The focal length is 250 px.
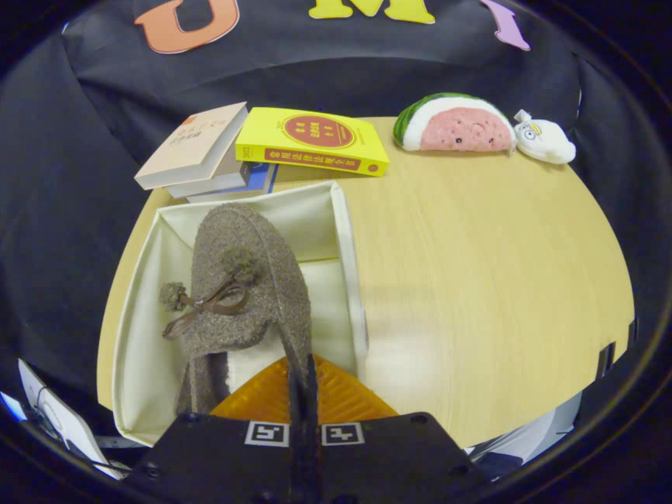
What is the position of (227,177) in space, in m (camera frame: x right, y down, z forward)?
(-0.179, -0.143, 0.371)

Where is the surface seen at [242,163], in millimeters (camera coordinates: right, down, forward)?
(-155, -172, 377)

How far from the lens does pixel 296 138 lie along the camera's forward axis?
376mm

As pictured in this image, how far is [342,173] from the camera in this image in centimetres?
43.4

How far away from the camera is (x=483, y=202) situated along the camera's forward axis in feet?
1.263

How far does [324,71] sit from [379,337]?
0.747 m

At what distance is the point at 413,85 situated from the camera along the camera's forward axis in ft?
1.843

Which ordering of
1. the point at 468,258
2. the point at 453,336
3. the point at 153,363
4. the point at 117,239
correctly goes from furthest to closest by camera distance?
1. the point at 117,239
2. the point at 468,258
3. the point at 453,336
4. the point at 153,363

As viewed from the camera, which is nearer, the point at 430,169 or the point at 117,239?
the point at 430,169

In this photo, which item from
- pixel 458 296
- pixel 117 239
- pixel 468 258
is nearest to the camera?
pixel 458 296

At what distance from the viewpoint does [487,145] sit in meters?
0.426

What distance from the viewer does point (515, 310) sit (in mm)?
270

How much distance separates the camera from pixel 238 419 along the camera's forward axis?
2.79 inches

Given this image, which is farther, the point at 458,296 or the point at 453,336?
the point at 458,296

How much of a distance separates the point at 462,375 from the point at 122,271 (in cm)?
58.1

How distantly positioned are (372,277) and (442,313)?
10.5 cm

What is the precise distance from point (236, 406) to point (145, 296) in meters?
0.182

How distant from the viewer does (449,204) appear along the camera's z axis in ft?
1.254

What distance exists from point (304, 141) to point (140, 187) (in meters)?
0.756

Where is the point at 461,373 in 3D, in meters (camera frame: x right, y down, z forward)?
(0.153, 0.164, 0.233)

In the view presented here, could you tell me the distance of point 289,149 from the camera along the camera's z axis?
0.363 metres

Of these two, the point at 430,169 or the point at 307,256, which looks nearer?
the point at 307,256

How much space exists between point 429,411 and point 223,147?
54.3 cm
